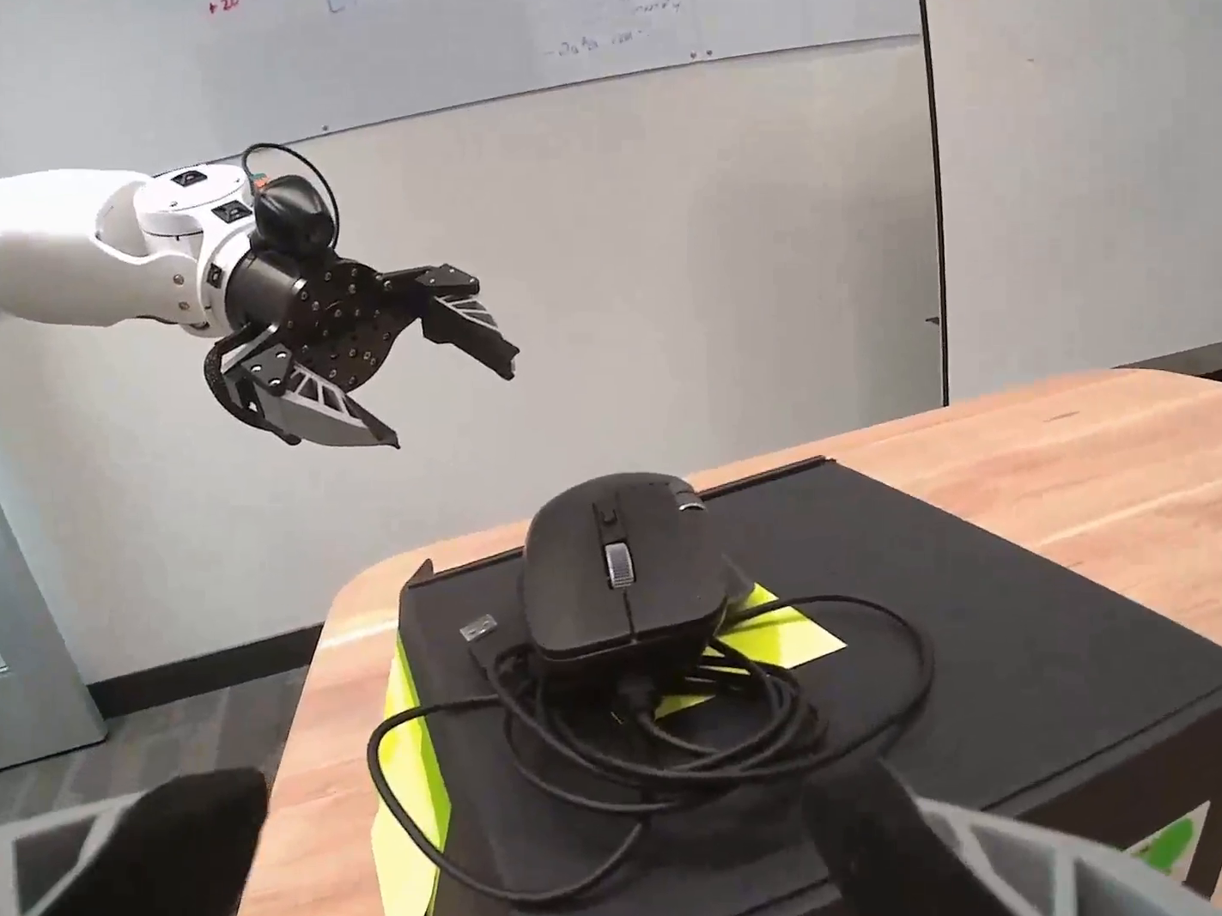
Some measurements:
How far into the scene is the mouse, counting from the camera, in cm? 23.6
need width of the mouse
[cm] 6.1
